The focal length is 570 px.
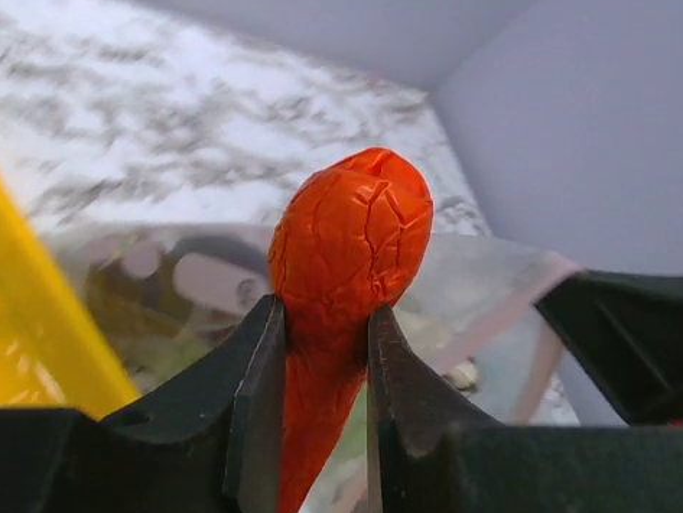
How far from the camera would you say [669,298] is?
0.791 ft

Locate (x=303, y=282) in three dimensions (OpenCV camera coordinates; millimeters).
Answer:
(-9, 6, 134)

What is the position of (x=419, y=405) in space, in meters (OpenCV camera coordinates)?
(0.011, 0.021, 0.081)

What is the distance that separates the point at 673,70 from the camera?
756 millimetres

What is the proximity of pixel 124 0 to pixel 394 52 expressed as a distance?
0.42 metres

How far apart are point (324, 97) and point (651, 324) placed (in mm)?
607

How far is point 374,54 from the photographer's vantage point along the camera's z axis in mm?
863

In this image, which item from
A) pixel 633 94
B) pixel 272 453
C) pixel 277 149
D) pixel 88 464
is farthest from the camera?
pixel 633 94

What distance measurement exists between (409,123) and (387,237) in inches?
31.98

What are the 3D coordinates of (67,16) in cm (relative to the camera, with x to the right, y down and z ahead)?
(-26.6, -23.2, 54.2)

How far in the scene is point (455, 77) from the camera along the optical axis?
3.249 ft

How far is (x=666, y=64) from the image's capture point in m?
0.76

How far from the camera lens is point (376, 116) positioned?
84.9cm

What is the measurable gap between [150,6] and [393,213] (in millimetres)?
613

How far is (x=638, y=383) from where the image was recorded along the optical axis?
9.95 inches

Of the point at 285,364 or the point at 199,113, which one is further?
the point at 199,113

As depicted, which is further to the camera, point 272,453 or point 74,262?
point 74,262

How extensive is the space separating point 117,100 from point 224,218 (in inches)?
5.91

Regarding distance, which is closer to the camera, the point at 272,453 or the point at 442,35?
the point at 272,453

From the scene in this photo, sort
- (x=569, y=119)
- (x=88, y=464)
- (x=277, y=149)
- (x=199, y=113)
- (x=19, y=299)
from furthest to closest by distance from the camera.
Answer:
(x=569, y=119) > (x=277, y=149) > (x=199, y=113) > (x=19, y=299) > (x=88, y=464)

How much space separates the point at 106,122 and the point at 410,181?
457 millimetres

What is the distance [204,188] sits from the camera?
554mm

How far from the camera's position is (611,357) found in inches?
10.15
